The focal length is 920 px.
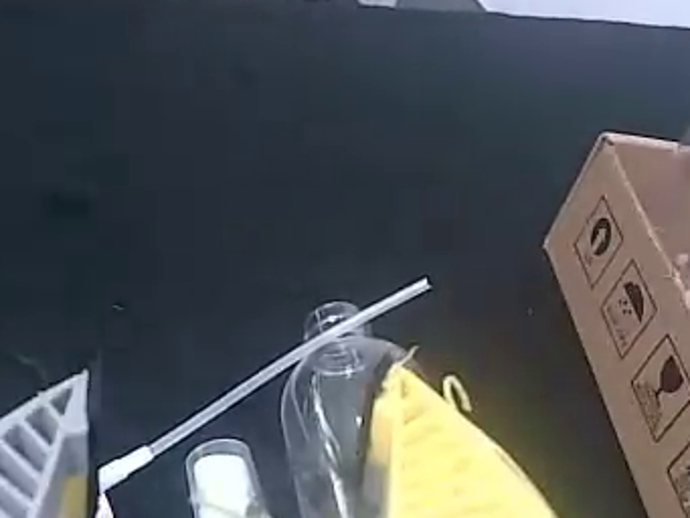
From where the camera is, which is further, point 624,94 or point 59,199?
point 624,94

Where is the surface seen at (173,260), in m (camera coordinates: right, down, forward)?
(-0.063, 0.000, 0.332)

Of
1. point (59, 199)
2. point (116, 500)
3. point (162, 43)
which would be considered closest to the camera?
point (116, 500)

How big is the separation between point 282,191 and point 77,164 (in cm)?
8.5

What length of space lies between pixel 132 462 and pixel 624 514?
0.15 m

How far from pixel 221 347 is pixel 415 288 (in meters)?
0.09

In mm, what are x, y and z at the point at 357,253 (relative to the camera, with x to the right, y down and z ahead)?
(5, -2, 362)

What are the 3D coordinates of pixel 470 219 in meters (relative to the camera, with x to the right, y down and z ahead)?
(0.052, -0.016, 0.399)

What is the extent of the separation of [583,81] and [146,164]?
0.863ft

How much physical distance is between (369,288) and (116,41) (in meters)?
0.20

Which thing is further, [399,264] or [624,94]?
[624,94]

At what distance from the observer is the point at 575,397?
33.7 cm

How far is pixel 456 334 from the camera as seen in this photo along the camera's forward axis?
0.34 meters

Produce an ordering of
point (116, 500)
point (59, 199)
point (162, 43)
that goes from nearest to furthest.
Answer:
point (116, 500), point (59, 199), point (162, 43)

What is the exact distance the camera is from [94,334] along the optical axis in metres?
0.29

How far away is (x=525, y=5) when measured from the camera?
1.34 m

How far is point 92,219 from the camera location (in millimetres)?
339

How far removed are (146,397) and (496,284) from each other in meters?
0.15

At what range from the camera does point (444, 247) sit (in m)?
0.38

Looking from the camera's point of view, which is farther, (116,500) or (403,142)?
(403,142)

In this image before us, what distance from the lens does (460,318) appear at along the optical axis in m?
0.35

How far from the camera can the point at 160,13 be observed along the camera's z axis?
48.4 centimetres

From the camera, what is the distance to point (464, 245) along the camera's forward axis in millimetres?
383
